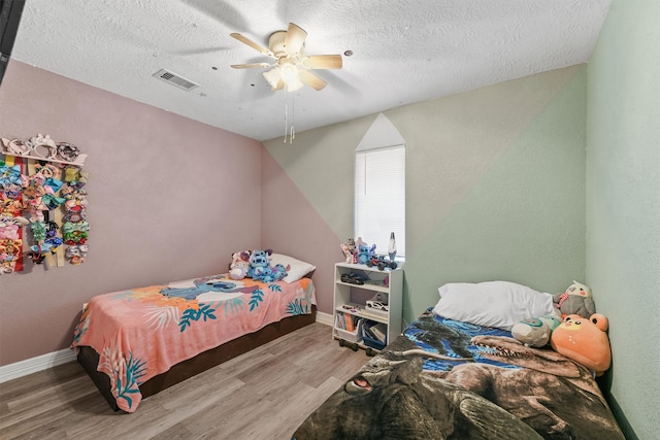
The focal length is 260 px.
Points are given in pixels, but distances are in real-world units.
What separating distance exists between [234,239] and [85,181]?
5.73 ft

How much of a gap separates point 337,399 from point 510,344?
1248 millimetres

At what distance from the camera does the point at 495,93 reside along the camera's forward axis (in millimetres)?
2375

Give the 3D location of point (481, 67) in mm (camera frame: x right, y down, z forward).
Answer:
(1226, -1238, 2139)

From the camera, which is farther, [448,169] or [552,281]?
[448,169]

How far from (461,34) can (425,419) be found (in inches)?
87.5

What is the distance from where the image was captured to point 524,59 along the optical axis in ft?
6.63

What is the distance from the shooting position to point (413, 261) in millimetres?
2766

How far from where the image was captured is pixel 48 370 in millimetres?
2273

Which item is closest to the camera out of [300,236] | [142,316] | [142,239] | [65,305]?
[142,316]

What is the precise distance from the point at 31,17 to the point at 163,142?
1445 mm

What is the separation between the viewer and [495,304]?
205 cm

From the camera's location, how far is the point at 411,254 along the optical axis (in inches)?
109

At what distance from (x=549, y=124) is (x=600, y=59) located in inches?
20.7

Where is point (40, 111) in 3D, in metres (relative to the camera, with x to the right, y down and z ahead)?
(-2.50, -0.94, 2.28)

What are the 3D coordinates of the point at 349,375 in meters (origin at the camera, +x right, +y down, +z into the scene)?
(0.16, 1.34, 2.27)

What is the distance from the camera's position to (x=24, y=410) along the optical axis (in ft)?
5.84

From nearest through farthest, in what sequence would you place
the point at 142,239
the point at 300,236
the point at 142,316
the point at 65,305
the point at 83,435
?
1. the point at 83,435
2. the point at 142,316
3. the point at 65,305
4. the point at 142,239
5. the point at 300,236

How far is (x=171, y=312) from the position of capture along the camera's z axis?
214 centimetres

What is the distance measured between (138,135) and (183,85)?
0.85m

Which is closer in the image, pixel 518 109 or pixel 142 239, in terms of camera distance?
pixel 518 109

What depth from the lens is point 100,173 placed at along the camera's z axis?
2.60 m

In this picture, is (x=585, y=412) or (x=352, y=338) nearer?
(x=585, y=412)
